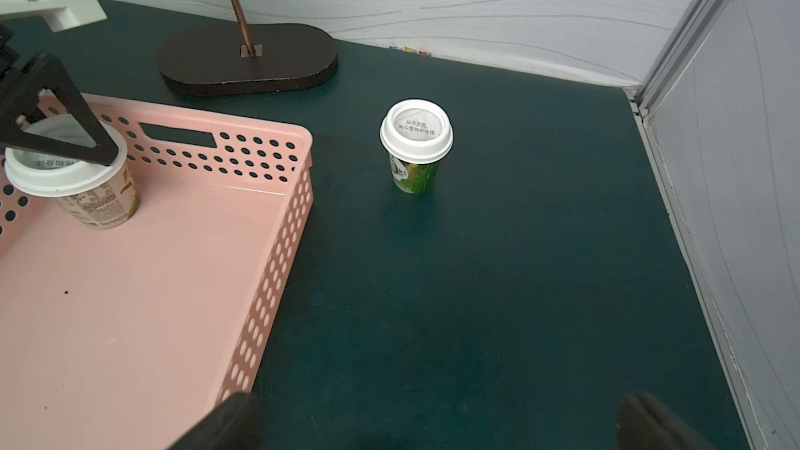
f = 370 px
If the goal is clearance from the pink basket at pixel column 73, row 340, is the correct sideways move for the gripper right or left?
right
If the goal is to move the gripper away from the white-lidded yogurt cup at pixel column 95, row 190, is the correct sideways direction left or right?
right
Keeping the gripper fixed, does the yogurt lid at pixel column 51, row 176 need to slide rightward to come in line with it? (yes/no)
Yes.
Pretend the robot grabs the green-labelled cup at pixel column 415, row 127 and brings it to the pink basket at pixel column 73, row 340. Does the gripper carry it left or right in the frame?
left
